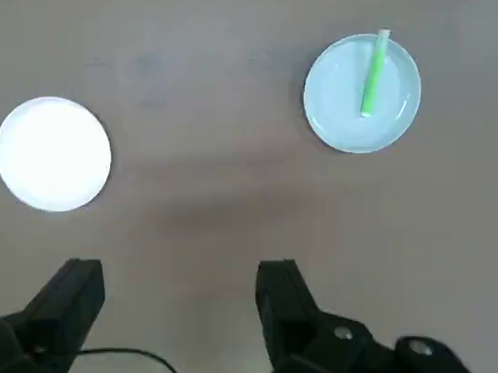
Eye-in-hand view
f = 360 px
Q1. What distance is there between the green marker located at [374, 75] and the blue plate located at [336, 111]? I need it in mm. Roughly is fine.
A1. 77 mm

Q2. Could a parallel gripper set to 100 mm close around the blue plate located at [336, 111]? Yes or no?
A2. No

